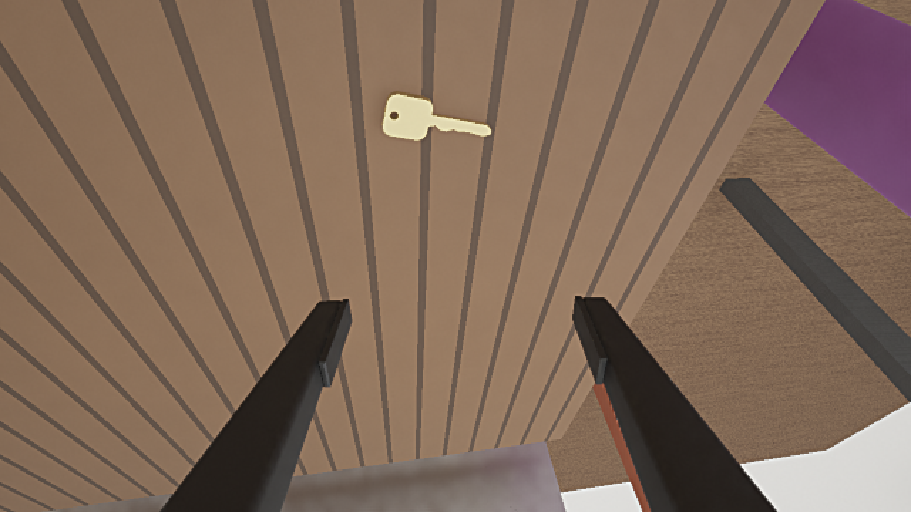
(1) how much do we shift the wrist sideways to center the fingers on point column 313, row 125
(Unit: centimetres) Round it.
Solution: 6 centimetres to the left, roughly.
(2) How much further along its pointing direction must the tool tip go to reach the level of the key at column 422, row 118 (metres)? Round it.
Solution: 0.10 metres ahead.
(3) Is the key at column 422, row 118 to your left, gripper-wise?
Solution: Yep
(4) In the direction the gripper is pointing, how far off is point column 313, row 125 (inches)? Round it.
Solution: Around 4 inches to go.
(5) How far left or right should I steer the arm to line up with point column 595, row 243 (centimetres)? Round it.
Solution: For point column 595, row 243: 9 centimetres to the right.
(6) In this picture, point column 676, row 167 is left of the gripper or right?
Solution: Looks like right.
